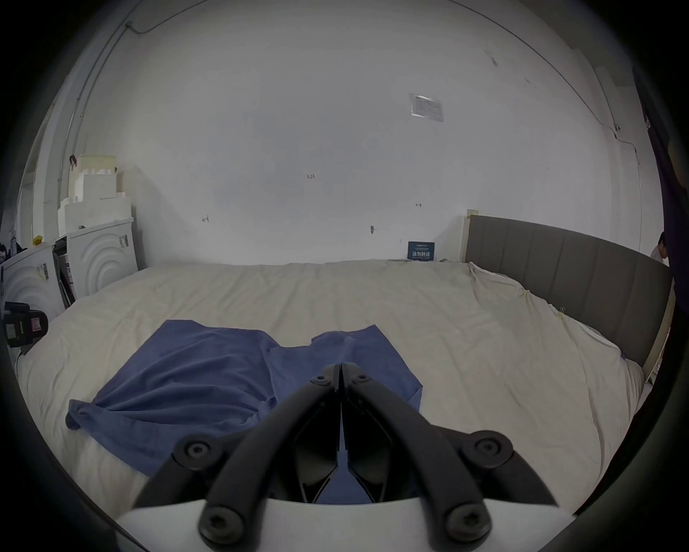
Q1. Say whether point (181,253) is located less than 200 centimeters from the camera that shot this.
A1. Yes.

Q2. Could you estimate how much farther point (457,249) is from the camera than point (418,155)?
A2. ~19.8 centimeters.

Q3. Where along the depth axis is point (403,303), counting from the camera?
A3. ~59.4 centimeters.

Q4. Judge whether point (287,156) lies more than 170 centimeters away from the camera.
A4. No.

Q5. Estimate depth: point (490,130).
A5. ~93.8 centimeters.

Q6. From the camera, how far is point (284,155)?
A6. ~94.4 centimeters.

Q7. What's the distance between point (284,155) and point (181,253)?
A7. ~90.1 centimeters.

